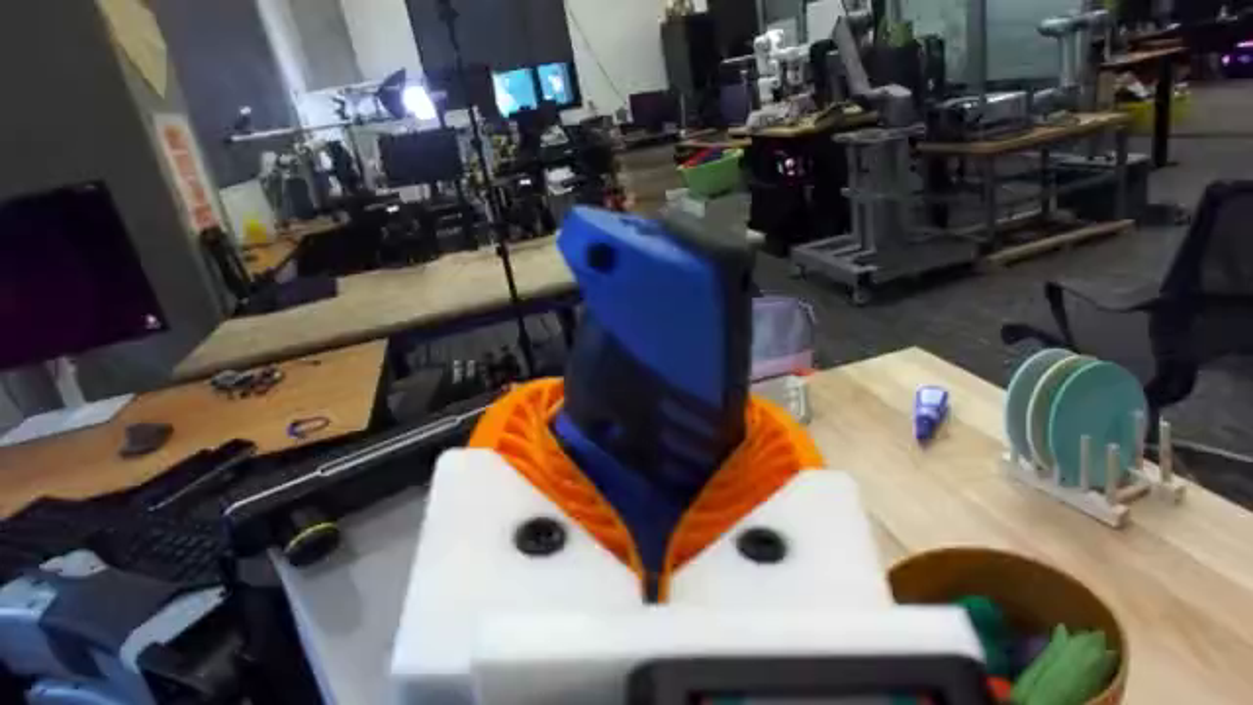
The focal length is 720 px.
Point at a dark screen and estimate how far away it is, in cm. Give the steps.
Position in the image: (79, 275)
Edges: (47, 192), (84, 350)
Apparent span = sqrt((84 - 47)^2 + (350 - 192)^2) = 162 px
Real span: about 36.6 cm
Distance from the camera = focal length * real span / apparent span = 720 * 36.6 / 162 = 162.7 cm
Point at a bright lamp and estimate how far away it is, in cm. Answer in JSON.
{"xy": [417, 100], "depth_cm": 562.1}
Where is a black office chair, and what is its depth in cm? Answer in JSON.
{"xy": [1175, 292], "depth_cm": 149.9}
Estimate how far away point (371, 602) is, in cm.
27.6
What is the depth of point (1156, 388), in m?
1.614
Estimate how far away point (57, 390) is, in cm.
185.1
